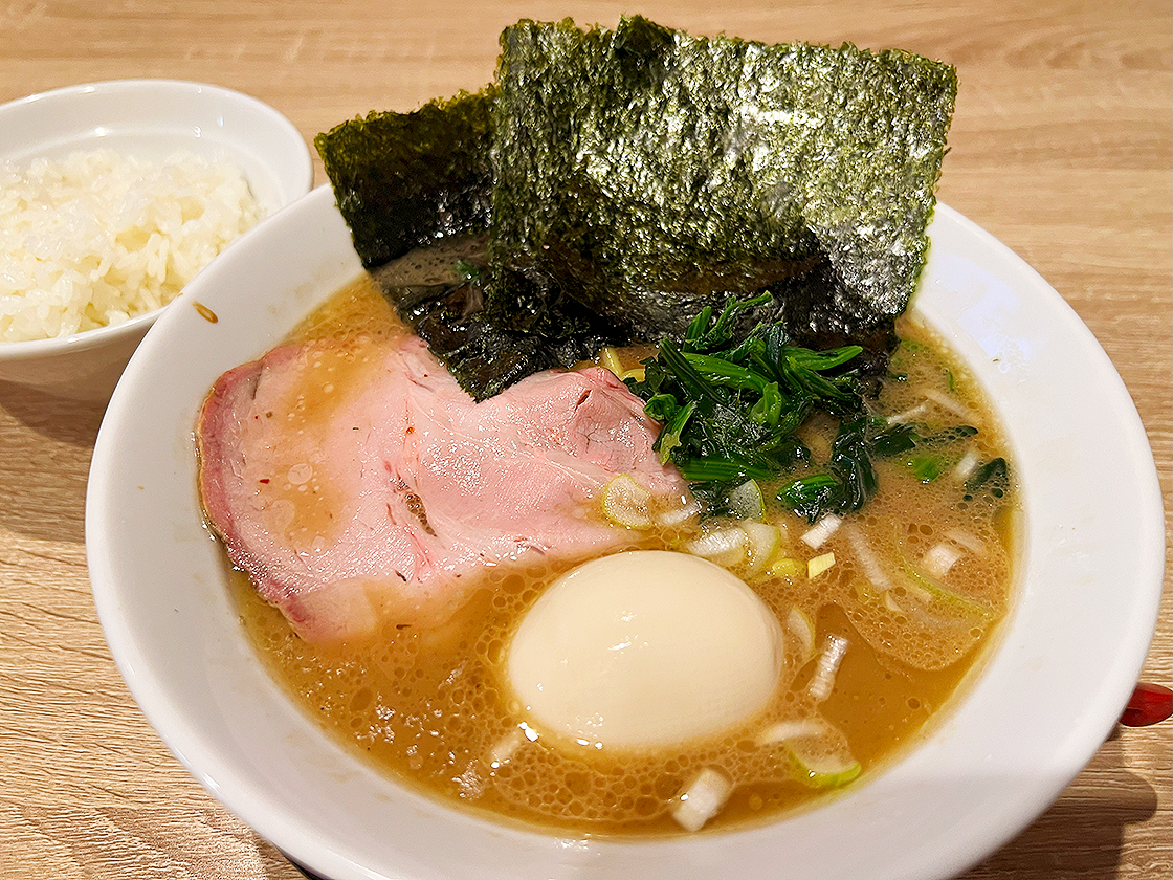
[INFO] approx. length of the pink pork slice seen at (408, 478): 10.3 centimeters
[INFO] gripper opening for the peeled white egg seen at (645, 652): 3.7 centimeters
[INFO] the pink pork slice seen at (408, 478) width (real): 6.2 centimeters
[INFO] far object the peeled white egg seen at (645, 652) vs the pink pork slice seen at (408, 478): the pink pork slice
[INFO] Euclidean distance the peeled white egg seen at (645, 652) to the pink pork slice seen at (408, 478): 6.6 centimeters
